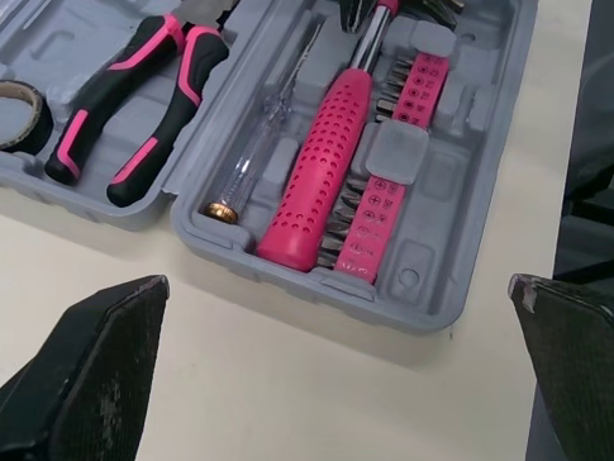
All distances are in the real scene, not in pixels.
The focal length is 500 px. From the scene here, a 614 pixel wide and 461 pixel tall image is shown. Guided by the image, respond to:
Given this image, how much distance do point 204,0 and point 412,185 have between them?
5.77 inches

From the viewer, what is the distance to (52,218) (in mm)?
220

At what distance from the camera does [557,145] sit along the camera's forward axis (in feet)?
0.795

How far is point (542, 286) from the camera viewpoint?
0.091m

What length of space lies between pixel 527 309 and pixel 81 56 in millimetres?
250

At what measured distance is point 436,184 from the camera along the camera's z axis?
22.4 cm

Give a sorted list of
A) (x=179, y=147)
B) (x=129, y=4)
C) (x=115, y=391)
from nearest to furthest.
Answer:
(x=115, y=391)
(x=179, y=147)
(x=129, y=4)

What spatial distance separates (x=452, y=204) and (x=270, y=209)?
3.12 inches

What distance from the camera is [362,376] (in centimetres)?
19.2

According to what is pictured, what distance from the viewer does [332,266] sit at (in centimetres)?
19.8

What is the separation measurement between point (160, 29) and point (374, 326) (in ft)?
0.567

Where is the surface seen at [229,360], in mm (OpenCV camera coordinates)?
(-30, 51, 194)

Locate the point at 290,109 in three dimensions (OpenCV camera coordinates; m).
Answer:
(-0.007, -0.057, 0.238)

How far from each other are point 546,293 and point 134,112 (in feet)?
0.676

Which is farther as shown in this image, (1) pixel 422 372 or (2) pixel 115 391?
(1) pixel 422 372

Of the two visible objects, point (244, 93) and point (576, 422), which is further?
point (244, 93)

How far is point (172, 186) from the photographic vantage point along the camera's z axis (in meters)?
0.205

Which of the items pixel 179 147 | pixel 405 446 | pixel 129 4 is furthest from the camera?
pixel 129 4

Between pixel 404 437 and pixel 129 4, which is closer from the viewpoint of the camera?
pixel 404 437

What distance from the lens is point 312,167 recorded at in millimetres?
211

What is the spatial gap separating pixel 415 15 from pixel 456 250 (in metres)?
0.139

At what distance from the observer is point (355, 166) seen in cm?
21.5

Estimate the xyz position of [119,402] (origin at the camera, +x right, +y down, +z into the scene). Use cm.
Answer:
(-2.7, 2.5, 7.2)
